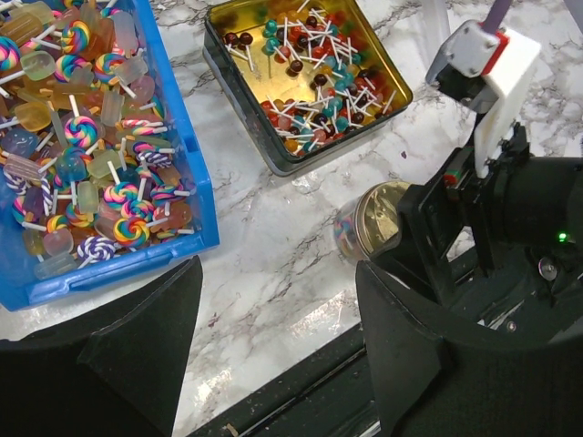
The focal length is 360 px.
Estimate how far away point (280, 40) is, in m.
0.408
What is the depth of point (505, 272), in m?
0.445
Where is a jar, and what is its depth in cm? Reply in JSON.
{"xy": [345, 232], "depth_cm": 36.0}
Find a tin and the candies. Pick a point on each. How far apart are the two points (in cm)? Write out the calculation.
Tin: pixel (264, 156), depth ≈ 37.4 cm
Candies: pixel (90, 154), depth ≈ 28.8 cm
Gap in the image plane ≈ 13.6 cm
Depth gap = 37.4 - 28.8 = 8.6 cm
Straight-line distance = sqrt(gap in the image plane^2 + depth gap^2) = sqrt(13.6^2 + 8.6^2) = 16.1 cm
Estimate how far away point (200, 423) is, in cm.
31.3
